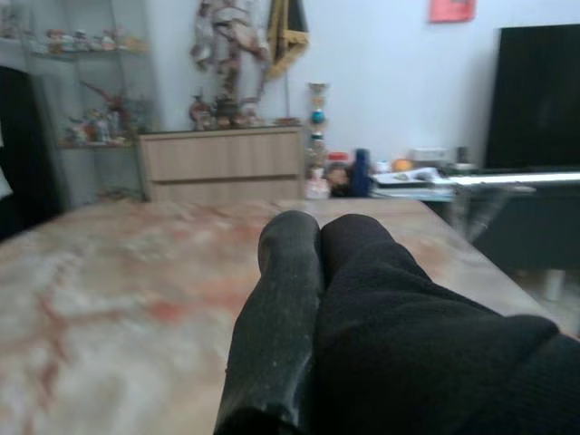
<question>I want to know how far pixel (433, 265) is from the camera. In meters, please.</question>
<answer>Its depth is about 0.522 m.</answer>
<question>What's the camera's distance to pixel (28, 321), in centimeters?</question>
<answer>About 42.0 cm from the camera.</answer>
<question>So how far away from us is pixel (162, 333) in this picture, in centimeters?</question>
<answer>38.2 cm.</answer>
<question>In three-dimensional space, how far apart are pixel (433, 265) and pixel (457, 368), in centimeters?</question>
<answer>~49.2 cm</answer>
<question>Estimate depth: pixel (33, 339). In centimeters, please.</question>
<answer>Roughly 38.3 cm.</answer>
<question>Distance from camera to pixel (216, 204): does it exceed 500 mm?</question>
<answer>yes</answer>
